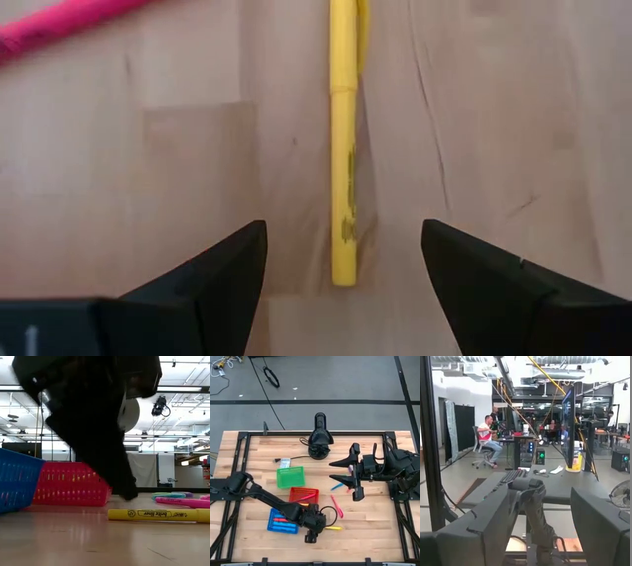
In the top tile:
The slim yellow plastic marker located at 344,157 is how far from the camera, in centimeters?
12.5 cm
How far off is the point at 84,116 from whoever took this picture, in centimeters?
12.7 cm
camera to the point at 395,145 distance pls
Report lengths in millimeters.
133 mm
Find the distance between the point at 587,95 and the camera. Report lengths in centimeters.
14.2 cm
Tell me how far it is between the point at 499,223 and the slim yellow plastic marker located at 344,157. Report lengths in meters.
0.070 m
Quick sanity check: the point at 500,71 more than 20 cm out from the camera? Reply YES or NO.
NO
